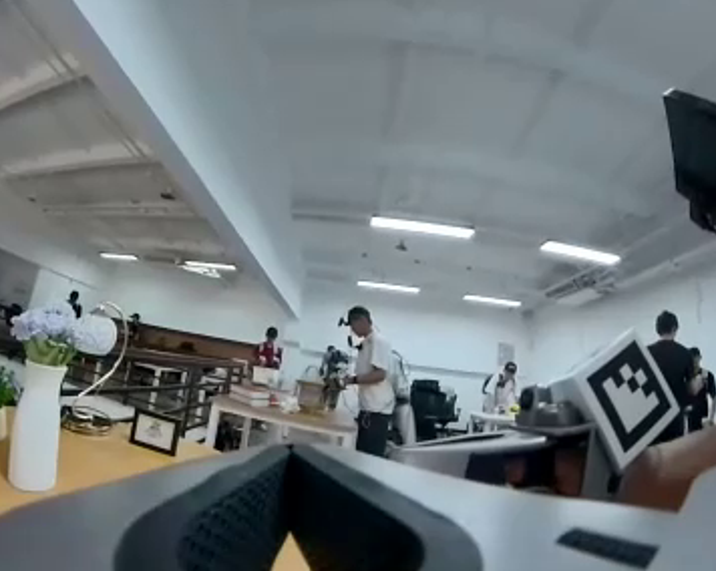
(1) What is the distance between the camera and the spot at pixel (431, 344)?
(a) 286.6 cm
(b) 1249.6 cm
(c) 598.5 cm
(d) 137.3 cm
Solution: c
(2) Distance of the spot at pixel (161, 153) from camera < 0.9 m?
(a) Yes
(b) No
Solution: b
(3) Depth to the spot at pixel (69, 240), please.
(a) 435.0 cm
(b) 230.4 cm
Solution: a
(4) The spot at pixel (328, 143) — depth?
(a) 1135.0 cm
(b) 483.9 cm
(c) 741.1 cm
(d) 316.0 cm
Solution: d
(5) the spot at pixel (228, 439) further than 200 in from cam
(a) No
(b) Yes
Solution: a
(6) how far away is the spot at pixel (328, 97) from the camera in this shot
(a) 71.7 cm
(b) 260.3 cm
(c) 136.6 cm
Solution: b
